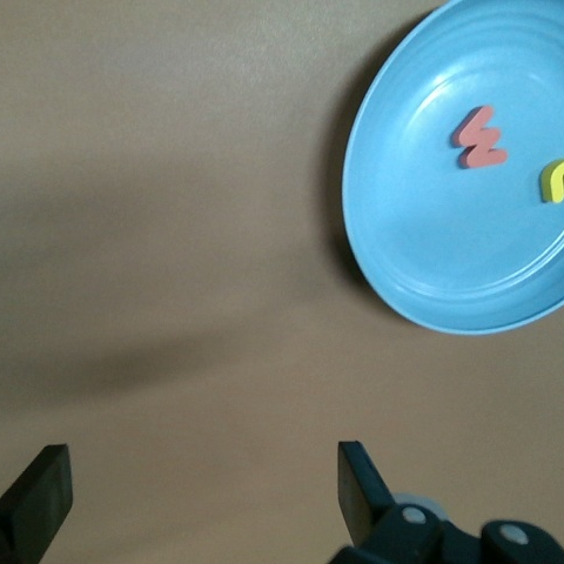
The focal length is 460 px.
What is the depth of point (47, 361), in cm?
27.9
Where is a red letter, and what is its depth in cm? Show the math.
Pixel: (481, 139)
Edge pixels: (469, 114), (485, 166)
Apparent size = √((485 − 469)² + (166 − 114)²) = 54 px
True size ≈ 3.1 cm
Depth = focal length × true size / apparent size = 460 × 3.1 / 54 = 26.4 cm
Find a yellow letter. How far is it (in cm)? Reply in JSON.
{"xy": [563, 180], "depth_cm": 28.3}
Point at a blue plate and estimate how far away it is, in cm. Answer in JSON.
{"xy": [421, 235], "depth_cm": 28.2}
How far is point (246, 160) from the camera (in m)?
0.257
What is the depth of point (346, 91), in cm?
25.1
